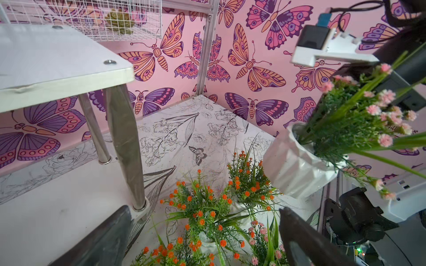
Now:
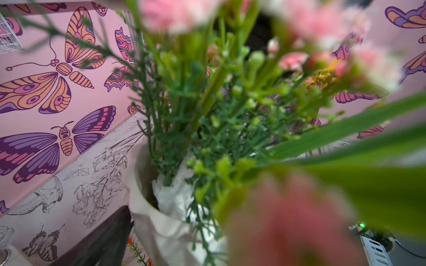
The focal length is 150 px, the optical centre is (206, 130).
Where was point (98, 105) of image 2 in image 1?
[164, 85]
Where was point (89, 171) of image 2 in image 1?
[150, 130]
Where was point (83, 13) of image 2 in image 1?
[181, 17]
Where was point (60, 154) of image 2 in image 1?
[133, 111]
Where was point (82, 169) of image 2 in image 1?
[145, 127]
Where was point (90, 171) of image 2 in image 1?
[150, 130]
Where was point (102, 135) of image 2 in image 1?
[159, 108]
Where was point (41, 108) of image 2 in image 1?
[136, 75]
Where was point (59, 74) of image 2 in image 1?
[153, 55]
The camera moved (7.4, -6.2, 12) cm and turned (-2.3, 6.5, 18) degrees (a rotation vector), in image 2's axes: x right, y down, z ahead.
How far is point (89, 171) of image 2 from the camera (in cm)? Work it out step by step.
In image 1: (150, 130)
Lens distortion: small
Corrected for the turn = (150, 130) rotated by (2.3, -6.5, -18) degrees = (132, 145)
Parallax in x = 132 - 89 = 43 px
Pixels from centre = 132 - 206 = -74 px
Depth = (focal length · move right - pixels from centre · move ahead) / parallax = (150 · 7.4 - (-74) · 12) / 43 = (1110 - (-888)) / 43 = 1998 / 43 = 46.5 cm
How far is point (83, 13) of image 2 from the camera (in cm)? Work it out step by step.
In image 1: (181, 17)
Lens distortion: small, but non-square pixels can throw off triangulation
Depth ≈ 45.7 cm
